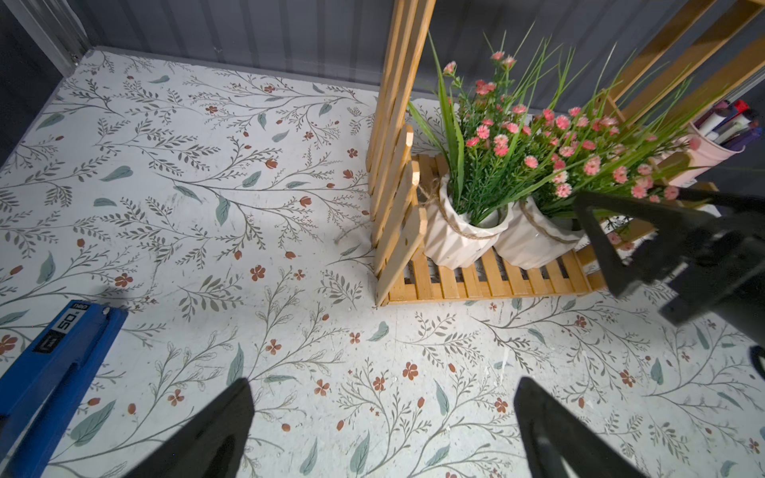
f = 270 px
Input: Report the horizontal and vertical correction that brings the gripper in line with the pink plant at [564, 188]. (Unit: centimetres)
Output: Right by 15.1 centimetres and up by 2.3 centimetres.
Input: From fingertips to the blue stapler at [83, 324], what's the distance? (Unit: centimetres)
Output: 28.3 centimetres.
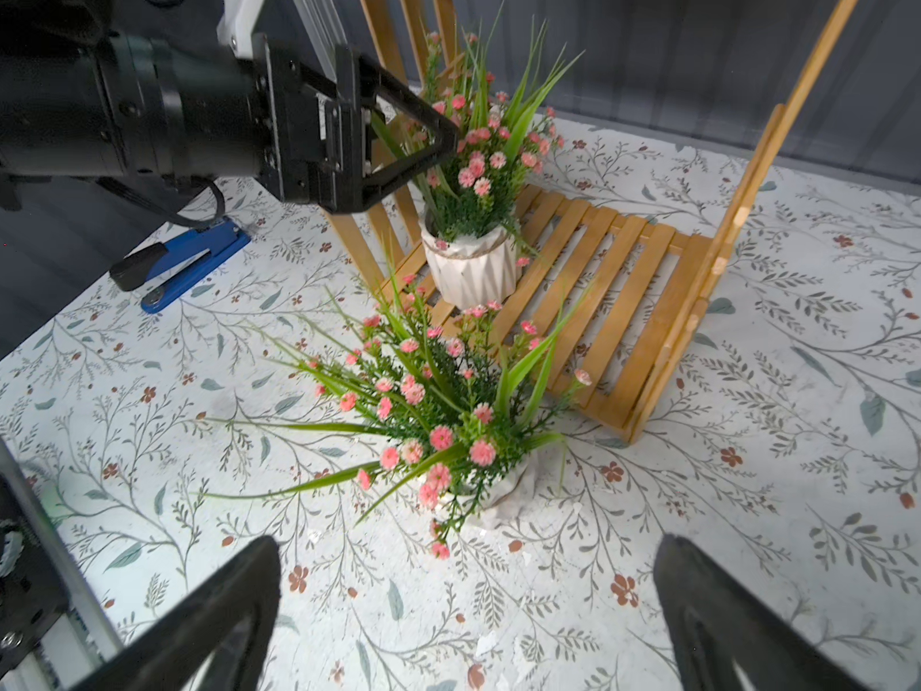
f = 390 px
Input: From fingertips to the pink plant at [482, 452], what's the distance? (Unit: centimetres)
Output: 6.5 centimetres.
